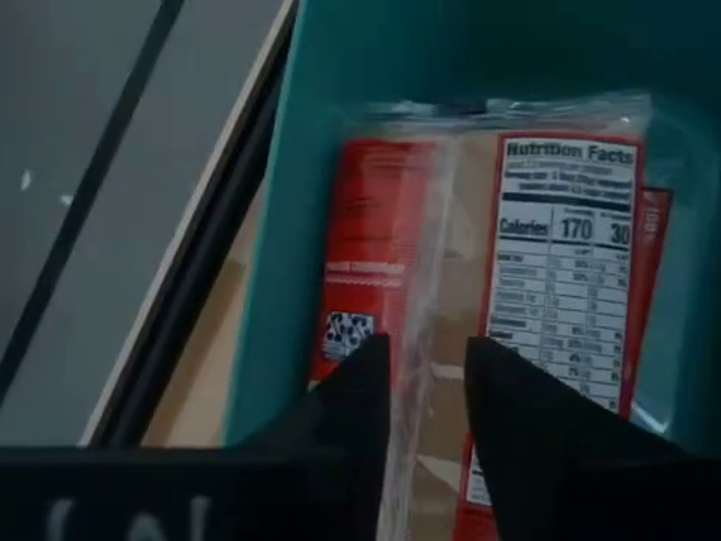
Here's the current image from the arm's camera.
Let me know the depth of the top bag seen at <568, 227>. 0.164 m
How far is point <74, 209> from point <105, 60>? 0.425 m
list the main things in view In view are a teal bin, a clear-wrapped red and brown packet with a nutrition label, a grey surface with a black stripe, and the dark gripper.
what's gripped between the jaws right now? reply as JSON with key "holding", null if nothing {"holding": null}
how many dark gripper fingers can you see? There are two dark gripper fingers in view.
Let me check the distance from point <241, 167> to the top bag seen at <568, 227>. 0.183 m
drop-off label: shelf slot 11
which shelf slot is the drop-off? The drop-off is shelf slot 11.
